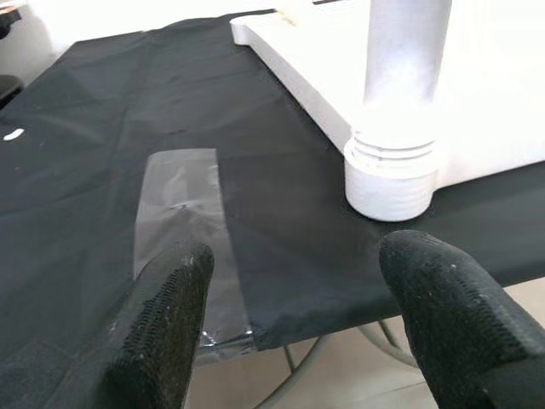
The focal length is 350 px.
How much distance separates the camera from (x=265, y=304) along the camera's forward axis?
7.39 inches

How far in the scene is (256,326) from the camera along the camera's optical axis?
181mm

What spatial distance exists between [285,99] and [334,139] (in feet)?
0.397

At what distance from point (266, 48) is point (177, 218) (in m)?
0.295

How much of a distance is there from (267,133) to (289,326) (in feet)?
0.655

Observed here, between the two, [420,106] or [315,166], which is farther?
[315,166]

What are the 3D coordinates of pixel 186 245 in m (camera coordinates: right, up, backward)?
(-0.024, -0.011, -0.094)

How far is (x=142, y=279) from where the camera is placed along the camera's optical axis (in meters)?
0.075

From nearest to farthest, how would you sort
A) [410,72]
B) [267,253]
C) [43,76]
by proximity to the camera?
[410,72] → [267,253] → [43,76]

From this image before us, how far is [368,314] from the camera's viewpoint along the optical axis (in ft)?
0.594

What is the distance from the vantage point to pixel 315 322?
18.0 cm

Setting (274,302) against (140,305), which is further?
(274,302)

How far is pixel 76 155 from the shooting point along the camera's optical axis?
1.106ft

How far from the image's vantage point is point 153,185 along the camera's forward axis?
0.282m

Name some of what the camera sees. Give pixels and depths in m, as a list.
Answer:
- socket [392,175]: 0.196 m

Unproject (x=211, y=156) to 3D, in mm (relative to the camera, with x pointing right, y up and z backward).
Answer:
(-55, 43, -306)

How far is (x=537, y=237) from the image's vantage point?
0.192 metres

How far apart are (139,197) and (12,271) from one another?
0.310 ft
